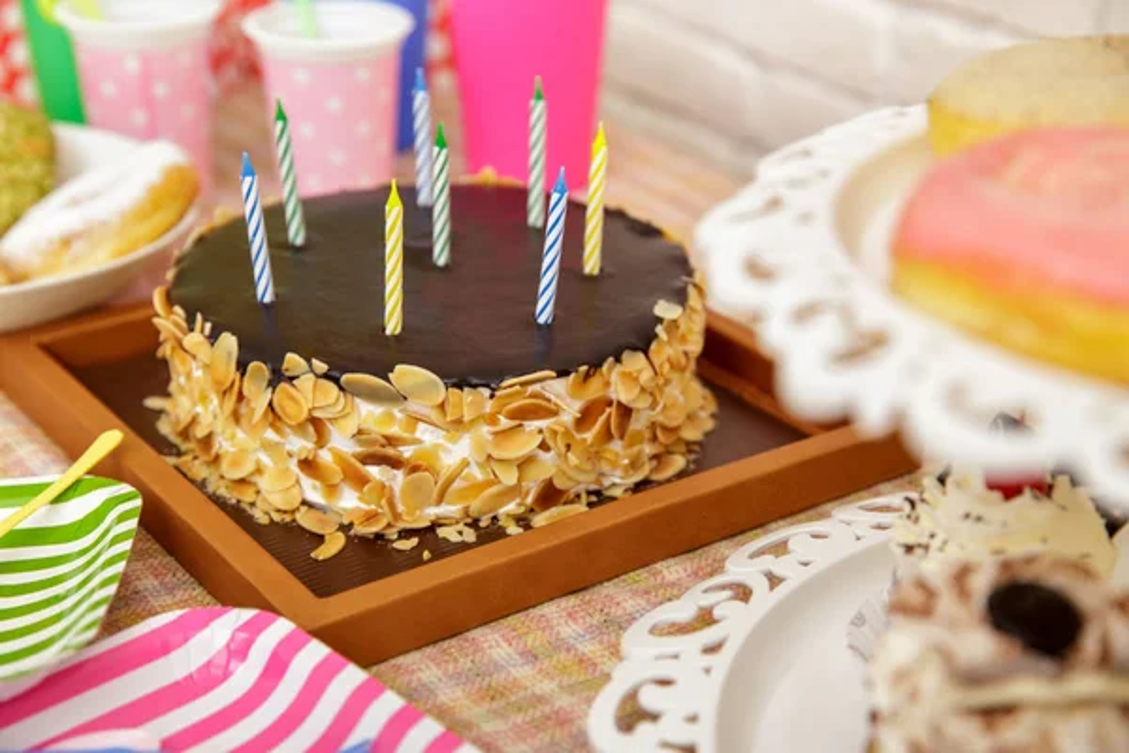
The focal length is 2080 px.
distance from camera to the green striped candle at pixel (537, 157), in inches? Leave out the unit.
33.8
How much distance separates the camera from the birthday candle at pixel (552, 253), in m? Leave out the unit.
0.759
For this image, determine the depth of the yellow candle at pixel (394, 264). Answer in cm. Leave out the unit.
74.5
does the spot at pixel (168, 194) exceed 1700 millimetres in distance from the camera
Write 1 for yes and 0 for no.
0
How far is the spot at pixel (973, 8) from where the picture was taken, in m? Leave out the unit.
0.967
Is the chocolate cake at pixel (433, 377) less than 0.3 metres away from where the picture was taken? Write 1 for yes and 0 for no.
0
